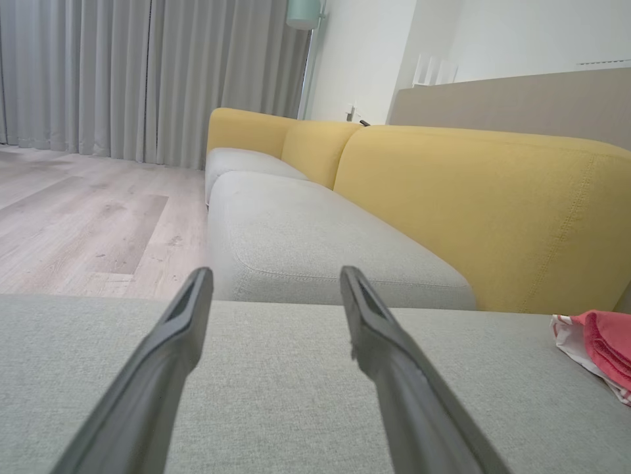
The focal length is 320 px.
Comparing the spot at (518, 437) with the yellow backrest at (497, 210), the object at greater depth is the yellow backrest at (497, 210).
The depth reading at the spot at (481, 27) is 1.68 m.
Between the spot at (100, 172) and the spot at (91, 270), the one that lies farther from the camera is the spot at (100, 172).
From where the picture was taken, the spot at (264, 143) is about 2.72 m away.
